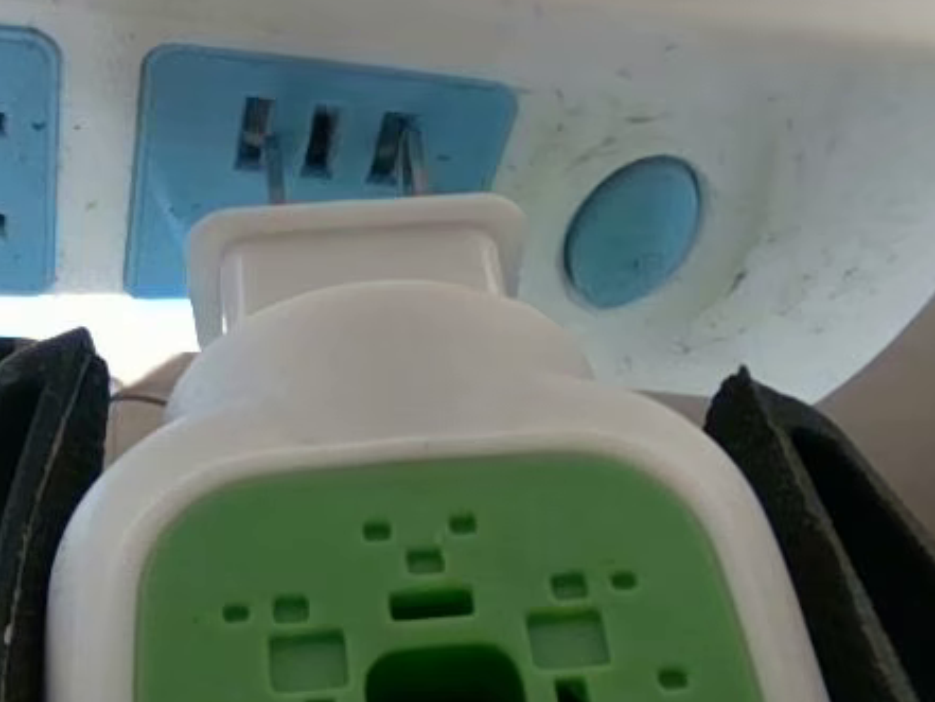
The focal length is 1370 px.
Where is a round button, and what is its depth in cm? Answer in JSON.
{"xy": [632, 230], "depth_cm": 18.1}
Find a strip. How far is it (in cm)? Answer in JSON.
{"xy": [79, 7], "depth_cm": 15.3}
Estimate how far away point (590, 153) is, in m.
0.173
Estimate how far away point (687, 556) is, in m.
0.094
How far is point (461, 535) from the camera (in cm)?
9.5
